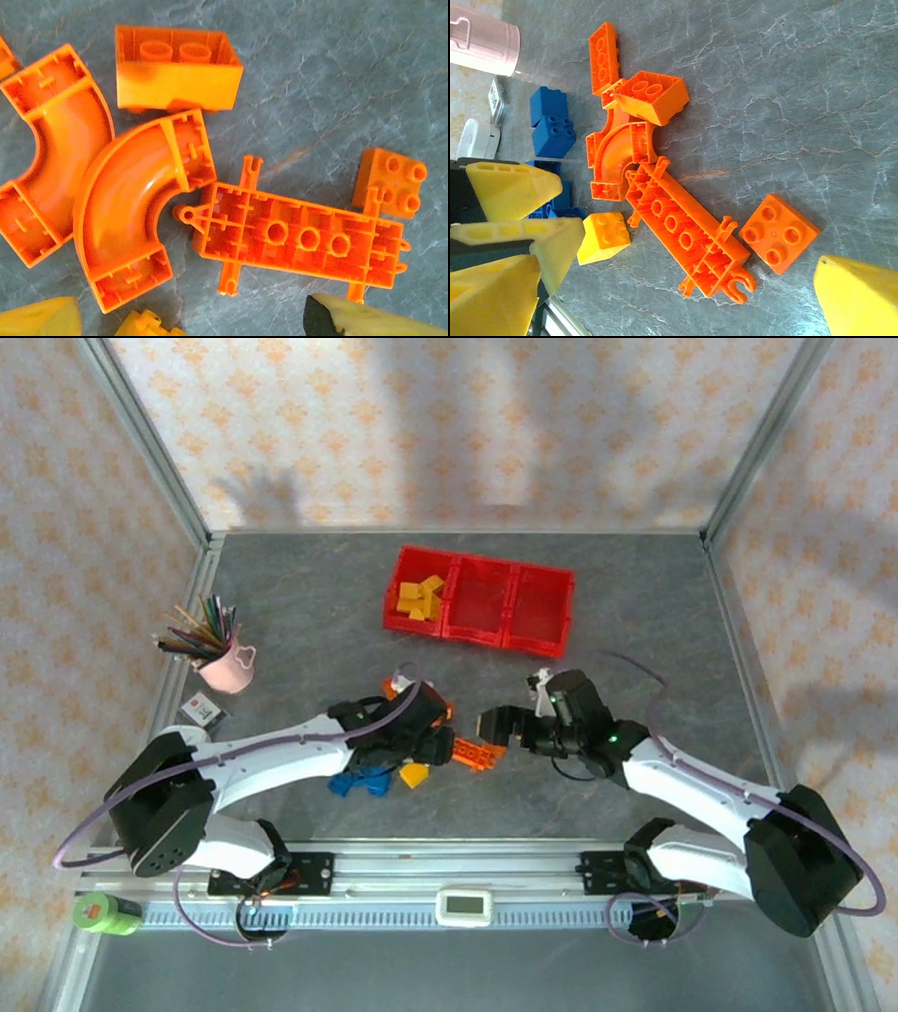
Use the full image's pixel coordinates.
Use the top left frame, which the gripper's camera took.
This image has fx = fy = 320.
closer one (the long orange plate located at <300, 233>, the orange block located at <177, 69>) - The orange block
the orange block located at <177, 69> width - 4.7 cm
